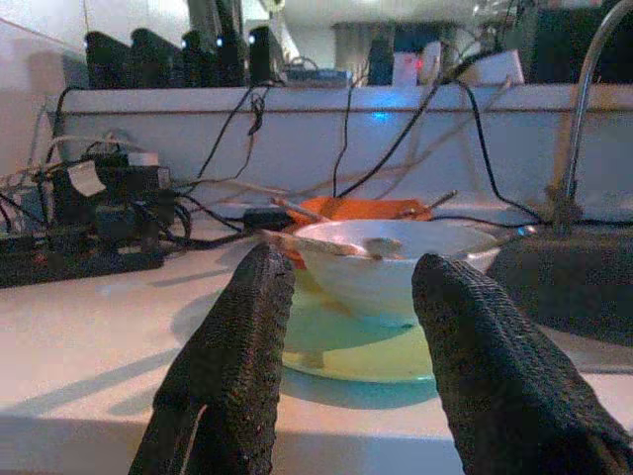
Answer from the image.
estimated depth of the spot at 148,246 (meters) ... 0.499
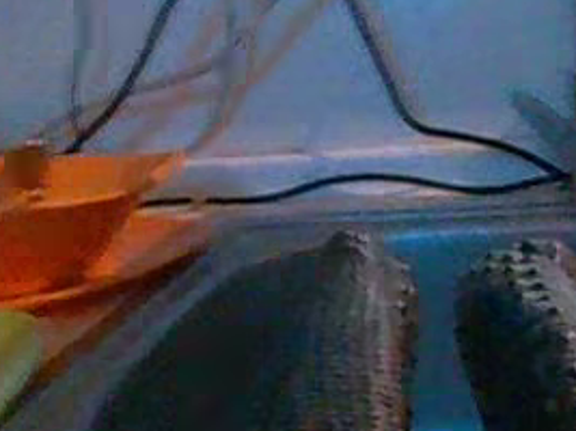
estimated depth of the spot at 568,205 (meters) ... 0.563
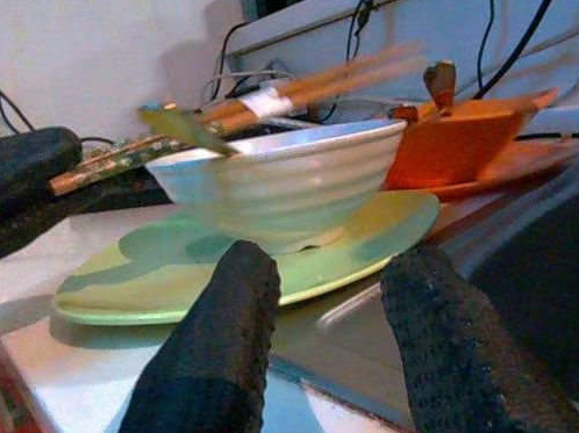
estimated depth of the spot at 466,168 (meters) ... 0.360
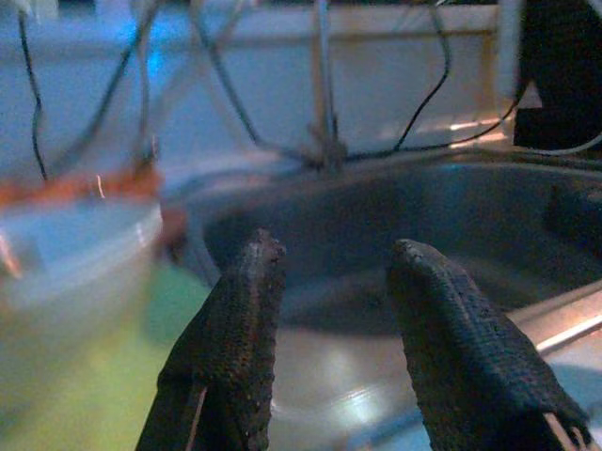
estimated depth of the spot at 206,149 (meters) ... 0.528
